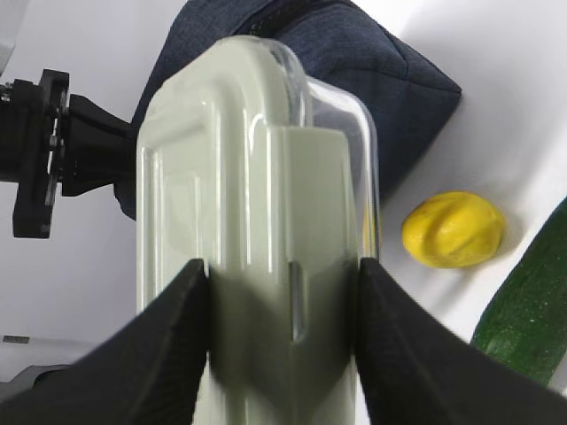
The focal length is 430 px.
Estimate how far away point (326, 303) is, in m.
0.099
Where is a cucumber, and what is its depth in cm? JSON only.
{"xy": [520, 331], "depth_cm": 24.1}
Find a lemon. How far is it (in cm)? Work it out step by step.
Position in the image: (454, 230)
Edge pixels: (402, 229), (502, 229)
Span in the image = 502 - 402 = 100 px
True span ≈ 6.8 cm
Depth = focal length · true span / span in the image = 430 · 6.8 / 100 = 29.2 cm
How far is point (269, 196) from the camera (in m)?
0.095
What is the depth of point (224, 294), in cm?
10.4
